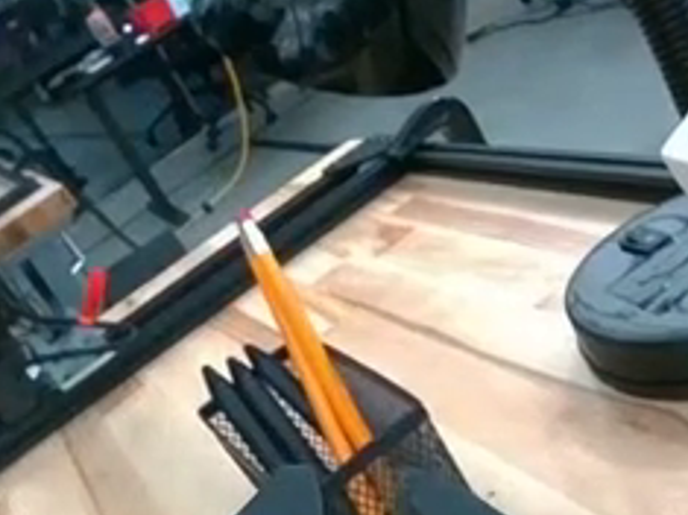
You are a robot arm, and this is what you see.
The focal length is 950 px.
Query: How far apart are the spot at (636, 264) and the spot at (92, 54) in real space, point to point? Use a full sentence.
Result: As the crow flies, the spot at (636, 264) to the spot at (92, 54) is 420.6 centimeters.
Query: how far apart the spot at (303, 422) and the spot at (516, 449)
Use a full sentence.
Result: The straight-line distance between the spot at (303, 422) and the spot at (516, 449) is 11.9 centimeters.
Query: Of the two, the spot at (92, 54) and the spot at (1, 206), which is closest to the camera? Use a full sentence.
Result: The nearer to the camera, of the spot at (92, 54) and the spot at (1, 206), is the spot at (1, 206).
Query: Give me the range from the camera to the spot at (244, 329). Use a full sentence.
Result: In this image, the depth of the spot at (244, 329) is roughly 69.9 centimeters.
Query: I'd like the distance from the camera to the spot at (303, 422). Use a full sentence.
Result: Looking through the camera, the spot at (303, 422) is about 35.2 centimeters away.
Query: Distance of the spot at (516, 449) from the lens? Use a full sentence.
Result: Looking through the camera, the spot at (516, 449) is about 42.4 centimeters away.
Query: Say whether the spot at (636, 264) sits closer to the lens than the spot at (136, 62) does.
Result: yep
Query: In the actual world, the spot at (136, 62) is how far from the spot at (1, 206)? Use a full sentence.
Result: Taking depth into account, the spot at (136, 62) and the spot at (1, 206) are 284.6 centimeters apart.
